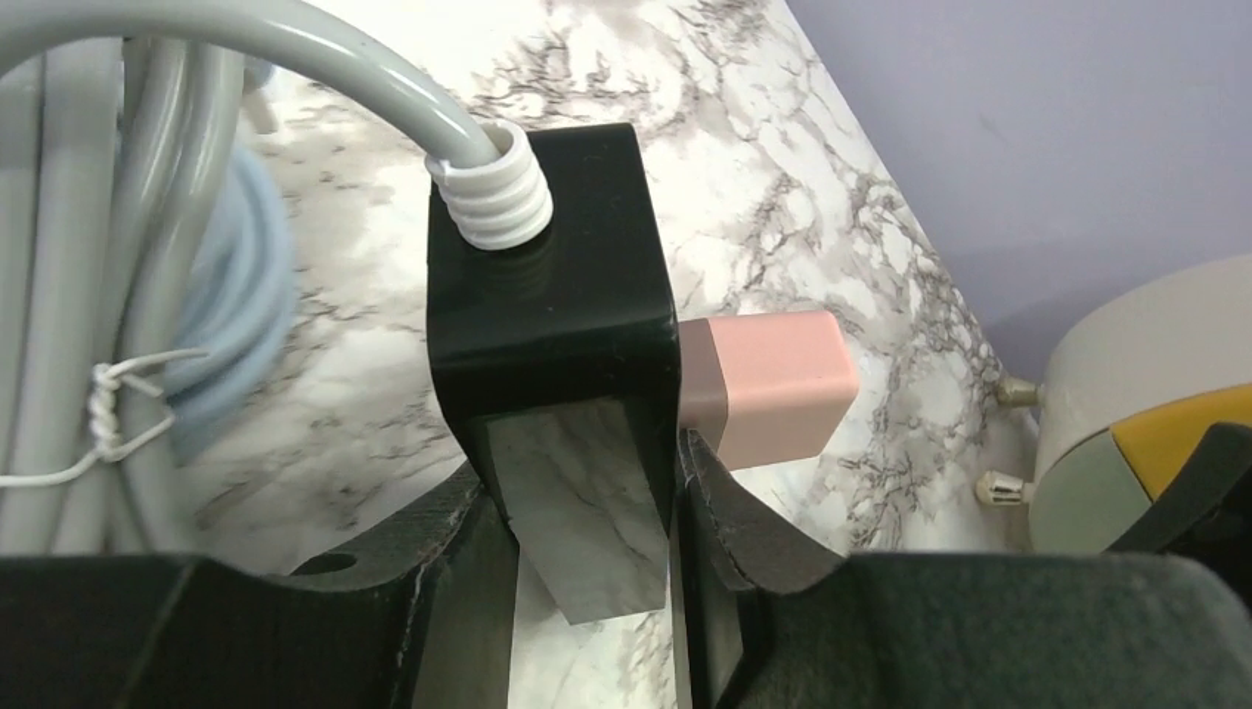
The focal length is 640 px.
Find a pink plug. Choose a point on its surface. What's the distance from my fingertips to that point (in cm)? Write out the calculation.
Where the fingertips would meet: at (601, 443), depth ≈ 14.9 cm
Pink plug: at (771, 383), depth ≈ 14.2 cm
Ahead = object depth - fingertip depth = 14.2 - 14.9 = -0.7 cm
Right of the fingertips ≈ 3.8 cm
Down from the fingertips ≈ -1.4 cm
Total distance = sqrt(ahead^2 + right^2 + down^2) = sqrt((-0.7)^2 + 3.8^2 + (-1.4)^2) = 4.1 cm
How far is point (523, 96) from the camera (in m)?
0.298
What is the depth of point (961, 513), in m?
0.416
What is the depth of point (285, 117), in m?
0.218
